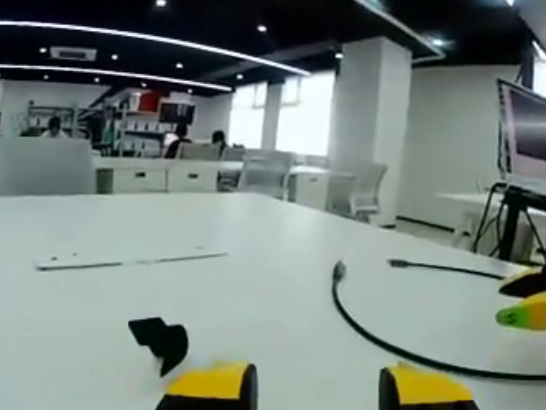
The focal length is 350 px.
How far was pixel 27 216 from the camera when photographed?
0.61 m

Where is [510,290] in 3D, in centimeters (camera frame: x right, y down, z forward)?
(22.8, 8.5, 27.1)

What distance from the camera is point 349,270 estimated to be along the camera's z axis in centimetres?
50.1

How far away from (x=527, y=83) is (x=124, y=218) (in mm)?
1015

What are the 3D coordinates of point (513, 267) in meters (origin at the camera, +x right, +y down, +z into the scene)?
(0.450, 0.122, 0.531)

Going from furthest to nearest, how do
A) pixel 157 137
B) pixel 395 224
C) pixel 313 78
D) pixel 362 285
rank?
pixel 313 78 → pixel 157 137 → pixel 395 224 → pixel 362 285

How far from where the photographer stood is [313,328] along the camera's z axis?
325 mm

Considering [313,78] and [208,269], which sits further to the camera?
[313,78]

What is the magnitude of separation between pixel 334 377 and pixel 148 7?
492.5 cm

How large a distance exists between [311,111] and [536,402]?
19.554 ft

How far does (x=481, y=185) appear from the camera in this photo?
428.8 centimetres

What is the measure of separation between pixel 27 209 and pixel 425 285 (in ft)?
2.74

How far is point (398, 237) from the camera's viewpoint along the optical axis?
74.1 centimetres

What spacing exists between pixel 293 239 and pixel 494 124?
4779 millimetres

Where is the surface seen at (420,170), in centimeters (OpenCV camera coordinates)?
(228.3, -53.7, 503.9)

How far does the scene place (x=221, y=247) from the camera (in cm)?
57.3

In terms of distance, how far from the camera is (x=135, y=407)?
0.19 meters

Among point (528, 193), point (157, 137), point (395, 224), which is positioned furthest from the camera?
point (157, 137)

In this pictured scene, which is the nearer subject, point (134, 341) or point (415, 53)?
point (134, 341)

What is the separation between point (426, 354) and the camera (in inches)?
10.71

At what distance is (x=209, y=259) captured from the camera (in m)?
0.51

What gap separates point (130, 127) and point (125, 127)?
86 millimetres

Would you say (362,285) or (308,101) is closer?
(362,285)
